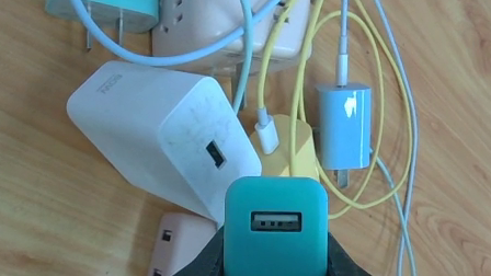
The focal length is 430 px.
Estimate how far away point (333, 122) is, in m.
0.218
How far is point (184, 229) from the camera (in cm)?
18.5
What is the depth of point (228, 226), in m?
0.102
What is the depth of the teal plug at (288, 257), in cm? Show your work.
True size ≈ 2.4 cm
Edges: (224, 257), (327, 257)
Size in pixels = 327 - 224 = 103 px
Distance = focal length · true size / size in pixels = 430 · 2.4 / 103 = 10.0 cm
